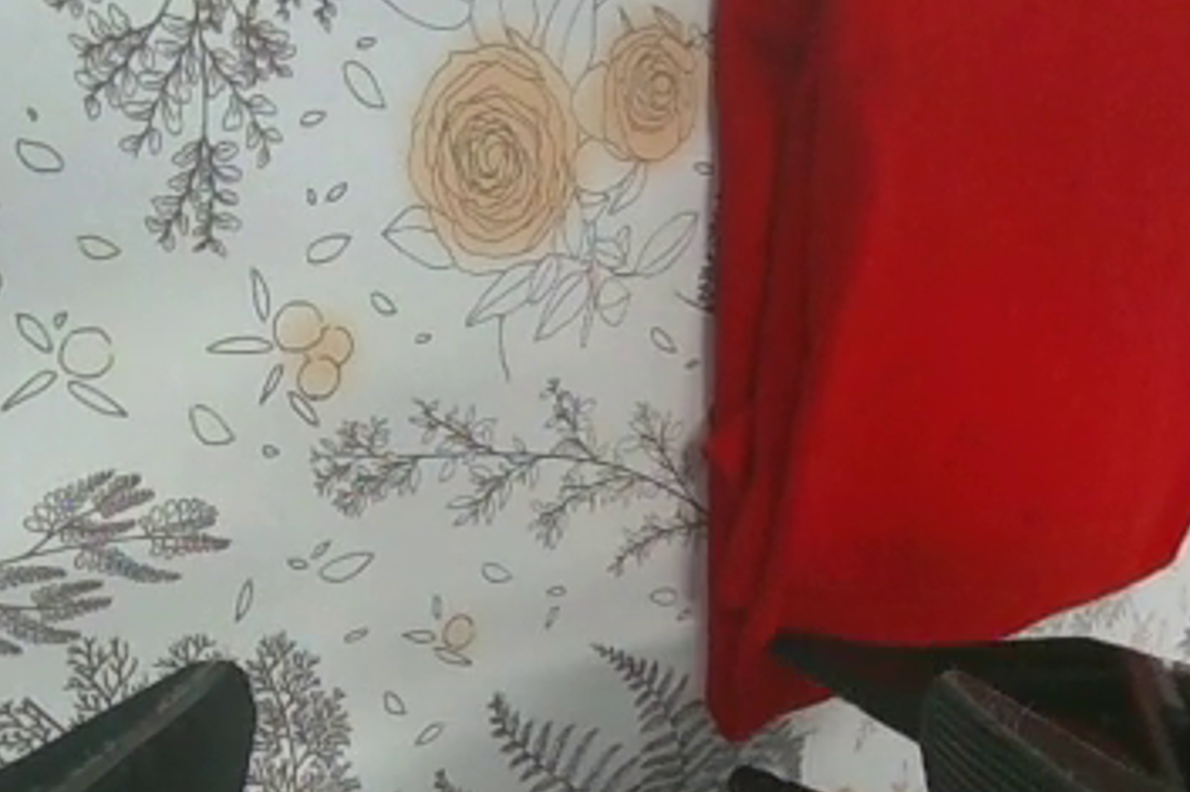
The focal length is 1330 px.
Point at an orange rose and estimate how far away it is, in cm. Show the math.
Location: (497, 123)
Endpoints: (493, 48), (493, 267)
Size in the image = 267 − 48 = 219 px
True size ≈ 3.9 cm
Distance = focal length × true size ÷ size in the image = 1330 × 3.9 ÷ 219 = 23.7 cm
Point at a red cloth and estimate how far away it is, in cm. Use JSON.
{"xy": [999, 5], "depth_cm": 29.4}
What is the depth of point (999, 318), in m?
0.32
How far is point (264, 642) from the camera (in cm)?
23.5
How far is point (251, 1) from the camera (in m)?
0.20
